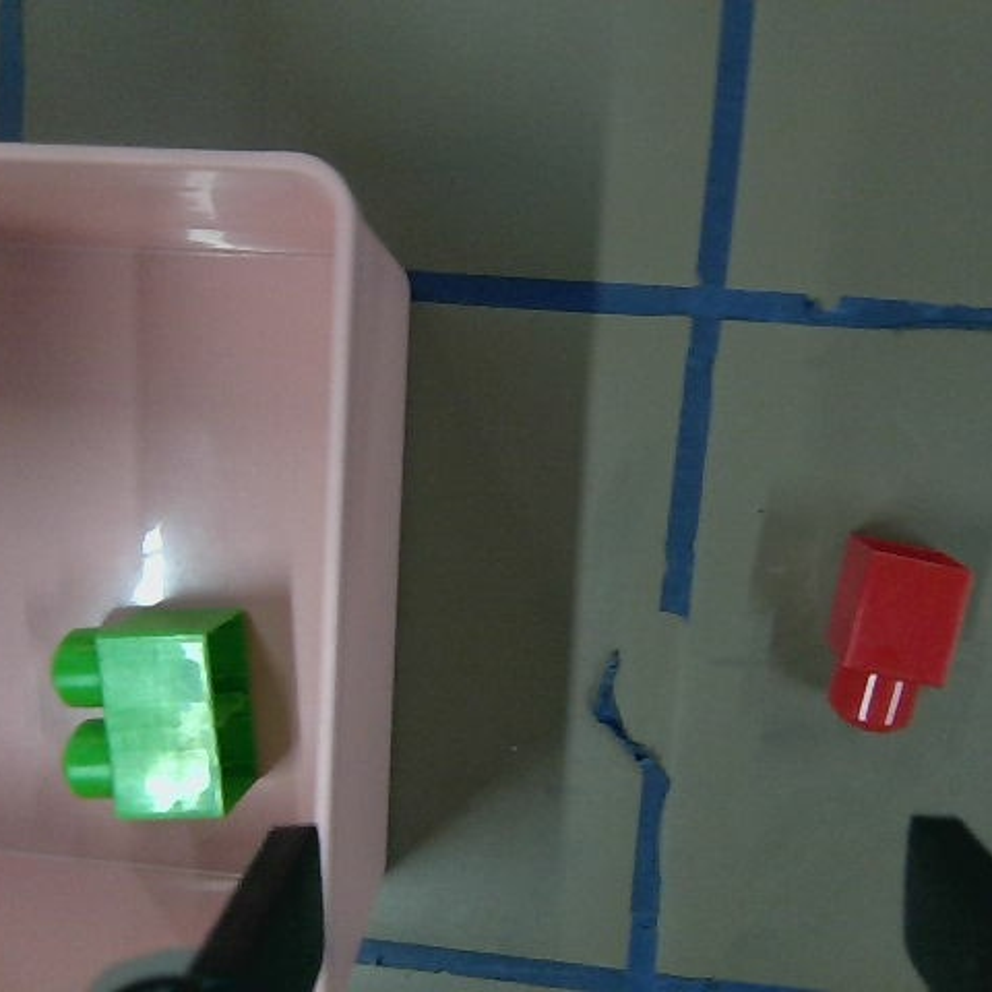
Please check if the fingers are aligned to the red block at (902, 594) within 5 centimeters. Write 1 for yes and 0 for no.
0

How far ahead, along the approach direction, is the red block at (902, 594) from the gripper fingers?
5.1 inches

